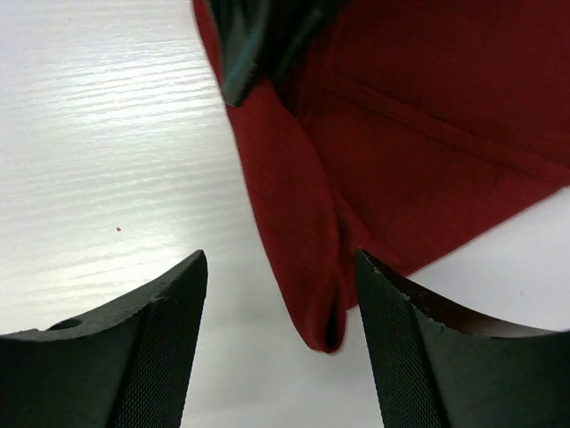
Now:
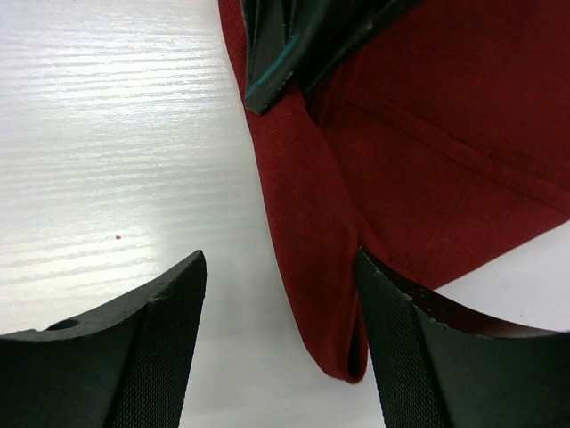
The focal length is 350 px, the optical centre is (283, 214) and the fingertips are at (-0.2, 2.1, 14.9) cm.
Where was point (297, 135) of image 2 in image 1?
[270, 123]
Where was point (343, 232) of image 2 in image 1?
[324, 213]
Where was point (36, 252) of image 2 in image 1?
[47, 250]
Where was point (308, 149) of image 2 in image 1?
[284, 135]
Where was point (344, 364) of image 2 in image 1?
[321, 335]
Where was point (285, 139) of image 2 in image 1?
[259, 128]
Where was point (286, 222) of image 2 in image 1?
[266, 206]
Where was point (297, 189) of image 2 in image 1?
[275, 174]
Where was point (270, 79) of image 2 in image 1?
[239, 72]
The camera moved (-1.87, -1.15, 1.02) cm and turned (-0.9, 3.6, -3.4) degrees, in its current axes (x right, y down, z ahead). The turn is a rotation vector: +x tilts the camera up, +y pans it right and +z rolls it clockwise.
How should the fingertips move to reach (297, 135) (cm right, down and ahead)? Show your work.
Same point in image 1: (270, 123)
Lens distortion: small
Without the rotation = (270, 123) rotated by (0.9, -3.6, 3.4) degrees = (253, 115)
Parallax in x = 253 - 297 = -44 px
Pixels from centre = 253 - 283 = -30 px
Depth = (focal length * move right - pixels from centre * move ahead) / parallax = (350 * (-1.87) - (-30) * 1.02) / (-44) = (-654.5 - (-30.6)) / (-44) = -623.9 / (-44) = 14.2 cm
Right of the camera = (x - centre x) * depth / focal length = (297 - 283) * 14.2 / 350 = 0.6 cm
Down from the camera = (y - centre y) * depth / focal length = (135 - 214) * 14.2 / 350 = -3.2 cm
Offset = (right, down, depth) - fingertips = (0.6, -3.2, 14.2) - (-0.2, 2.1, 14.9) = (0.8, -5.3, -0.7) cm
Would closing now pinch that exact spot? no
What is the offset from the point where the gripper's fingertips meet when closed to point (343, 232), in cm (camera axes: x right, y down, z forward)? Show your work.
Same point in image 1: (324, 213)
Lens distortion: small
Without the rotation = (324, 213) rotated by (0.9, -3.6, 3.4) degrees = (302, 209)
Parallax in x = 302 - 343 = -41 px
Pixels from centre = 302 - 283 = 19 px
Depth = (focal length * move right - pixels from centre * move ahead) / parallax = (350 * (-1.87) - 19 * 1.02) / (-41) = (-654.5 - 19.38) / (-41) = -673.88 / (-41) = 16.4 cm
Right of the camera = (x - centre x) * depth / focal length = (343 - 283) * 16.4 / 350 = 2.8 cm
Down from the camera = (y - centre y) * depth / focal length = (232 - 214) * 16.4 / 350 = 0.8 cm
Offset = (right, down, depth) - fingertips = (2.8, 0.8, 16.4) - (-0.2, 2.1, 14.9) = (3.0, -1.3, 1.5) cm
Would closing now pinch that exact spot? no
